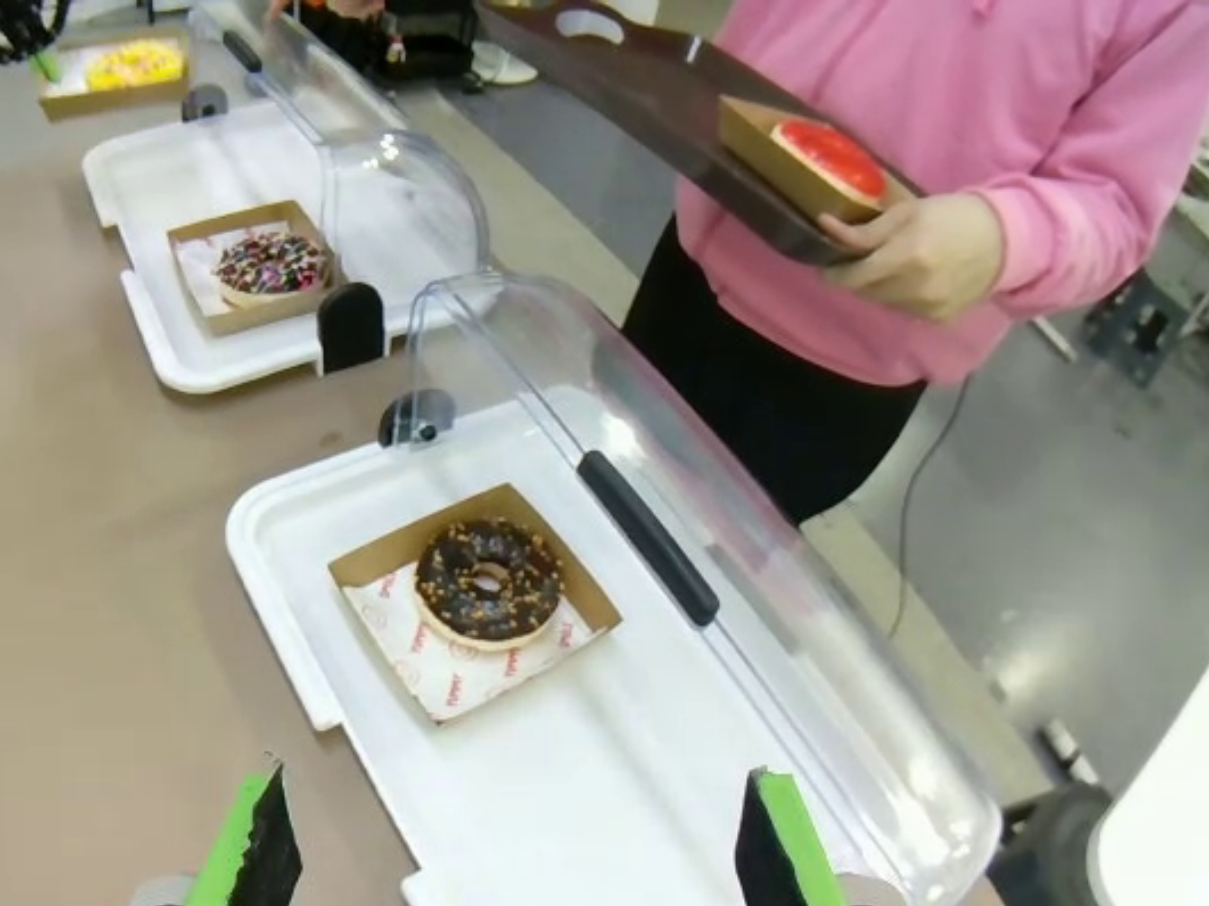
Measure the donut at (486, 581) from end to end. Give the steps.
True size ≈ 9.3 cm
Edge pixels: (415, 585), (561, 585)
Size in pixels = 561 − 415 = 146 px
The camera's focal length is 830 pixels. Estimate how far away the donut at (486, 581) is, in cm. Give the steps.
Distance from the camera = focal length × true size / size in pixels = 830 × 9.3 / 146 = 52.9 cm
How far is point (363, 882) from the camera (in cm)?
43.5
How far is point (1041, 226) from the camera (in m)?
0.385
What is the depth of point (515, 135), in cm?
273.9
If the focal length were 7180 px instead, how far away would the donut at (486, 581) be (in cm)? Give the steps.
Distance from the camera = focal length × true size / size in pixels = 7180 × 9.3 / 146 = 457.4 cm
